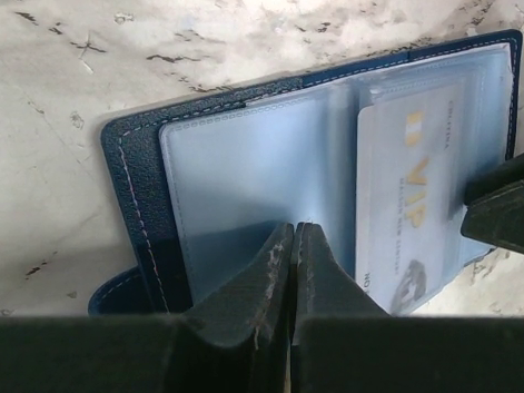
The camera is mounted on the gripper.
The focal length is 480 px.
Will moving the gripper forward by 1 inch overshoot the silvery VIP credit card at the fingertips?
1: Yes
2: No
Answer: 2
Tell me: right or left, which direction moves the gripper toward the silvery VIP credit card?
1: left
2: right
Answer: 2
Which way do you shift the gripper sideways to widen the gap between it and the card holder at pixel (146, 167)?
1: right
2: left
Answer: 1
